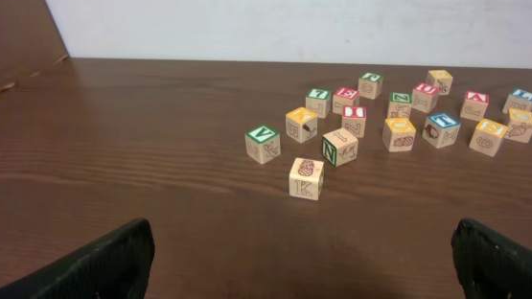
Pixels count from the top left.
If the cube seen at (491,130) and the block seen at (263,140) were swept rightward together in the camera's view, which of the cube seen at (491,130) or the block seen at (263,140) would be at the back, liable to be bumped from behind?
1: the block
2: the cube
1
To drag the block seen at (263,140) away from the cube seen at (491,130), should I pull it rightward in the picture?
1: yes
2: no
2
